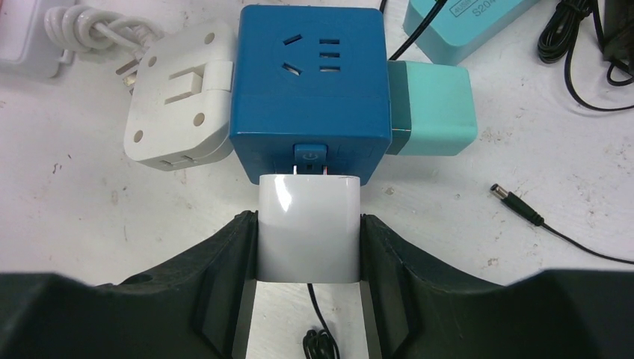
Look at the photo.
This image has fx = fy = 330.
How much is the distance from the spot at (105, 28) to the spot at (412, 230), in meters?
It's about 0.267 m.
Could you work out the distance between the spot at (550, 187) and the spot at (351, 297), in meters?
They're about 0.145 m apart.
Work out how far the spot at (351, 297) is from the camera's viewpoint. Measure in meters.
Maybe 0.217 m.
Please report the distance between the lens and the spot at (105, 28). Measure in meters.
0.240 m from the camera.
